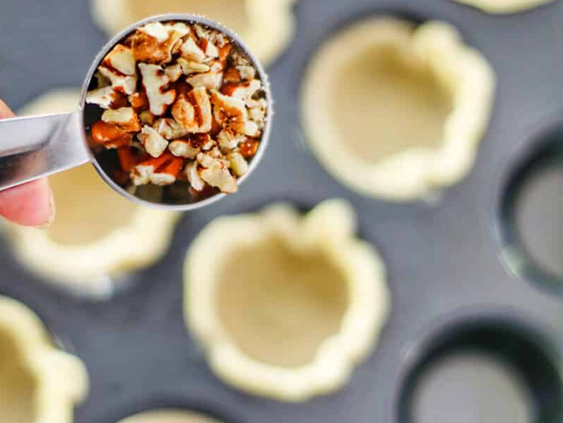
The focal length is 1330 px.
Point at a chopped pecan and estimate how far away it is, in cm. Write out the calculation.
Position in the image: (158, 171)
Opposite edges: (132, 178), (183, 163)
Span in pixels = √((183 - 132)² + (178 - 163)²) = 53 px
Actual span ≈ 1.1 cm
Distance from the camera = focal length × actual span / span in pixels = 1330 × 1.1 / 53 = 27.6 cm
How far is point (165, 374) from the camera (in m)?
0.317
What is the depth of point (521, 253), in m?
0.330
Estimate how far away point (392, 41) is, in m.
0.329
